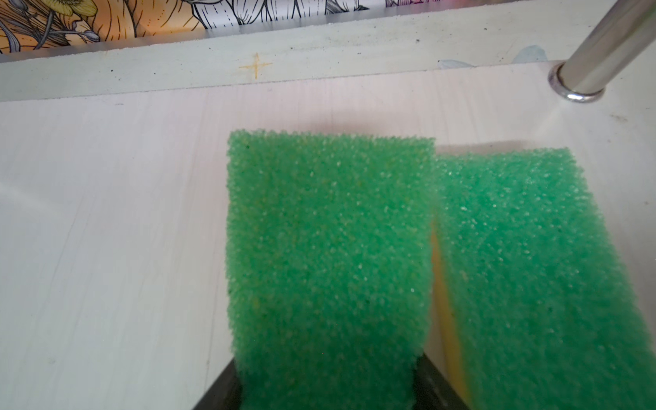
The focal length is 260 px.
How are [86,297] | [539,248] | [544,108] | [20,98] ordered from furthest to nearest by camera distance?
[20,98] → [544,108] → [86,297] → [539,248]

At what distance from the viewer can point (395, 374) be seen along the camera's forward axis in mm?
78

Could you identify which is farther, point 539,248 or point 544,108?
point 544,108

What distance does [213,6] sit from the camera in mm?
316

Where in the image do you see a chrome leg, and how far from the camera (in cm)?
(617, 30), 13.1 cm

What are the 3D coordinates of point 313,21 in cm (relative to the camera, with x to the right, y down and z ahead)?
(-1.8, -21.2, 32.4)

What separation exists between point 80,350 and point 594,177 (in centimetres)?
26.9

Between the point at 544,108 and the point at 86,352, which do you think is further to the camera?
the point at 544,108

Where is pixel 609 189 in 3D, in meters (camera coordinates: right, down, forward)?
(0.146, -0.007, 0.134)

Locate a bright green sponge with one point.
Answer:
(327, 264)

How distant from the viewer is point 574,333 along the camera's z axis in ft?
0.305

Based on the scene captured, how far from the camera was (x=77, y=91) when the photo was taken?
284 mm

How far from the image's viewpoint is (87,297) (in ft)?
0.426

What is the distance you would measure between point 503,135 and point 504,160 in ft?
0.133

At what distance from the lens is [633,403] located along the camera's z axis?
85 millimetres

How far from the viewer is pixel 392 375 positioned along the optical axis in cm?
7.8

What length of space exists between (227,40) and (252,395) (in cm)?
33.4

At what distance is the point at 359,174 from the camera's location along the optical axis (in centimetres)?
8.3

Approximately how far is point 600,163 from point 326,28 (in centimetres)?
27.2
